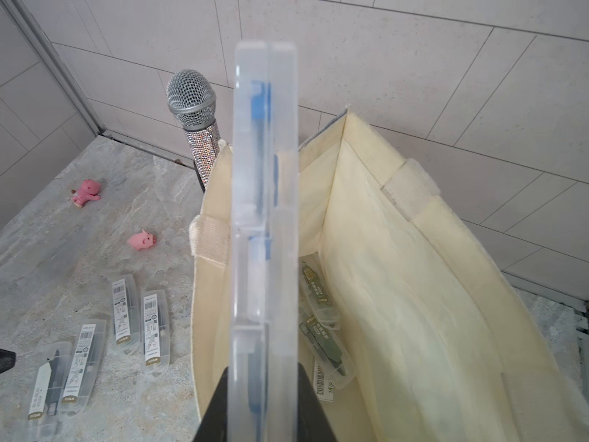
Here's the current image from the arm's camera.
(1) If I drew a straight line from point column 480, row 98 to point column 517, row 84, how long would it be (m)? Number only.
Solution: 0.032
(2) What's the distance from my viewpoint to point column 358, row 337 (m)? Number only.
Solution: 0.378
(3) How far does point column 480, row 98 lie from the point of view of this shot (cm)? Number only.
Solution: 33.6
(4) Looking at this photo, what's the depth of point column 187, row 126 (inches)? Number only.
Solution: 10.4
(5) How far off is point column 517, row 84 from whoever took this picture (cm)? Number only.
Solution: 31.5
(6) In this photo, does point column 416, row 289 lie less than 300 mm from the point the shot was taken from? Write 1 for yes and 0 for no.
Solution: 1
